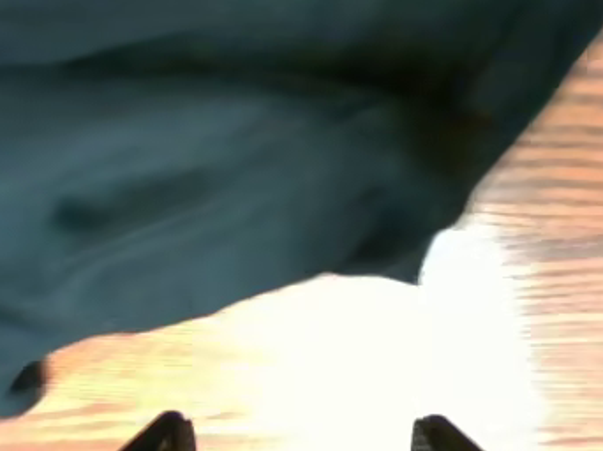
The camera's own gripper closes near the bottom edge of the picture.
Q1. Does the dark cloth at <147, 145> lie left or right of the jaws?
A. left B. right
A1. A.

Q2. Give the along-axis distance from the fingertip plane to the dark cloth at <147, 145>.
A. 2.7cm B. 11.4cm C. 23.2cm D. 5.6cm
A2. B.

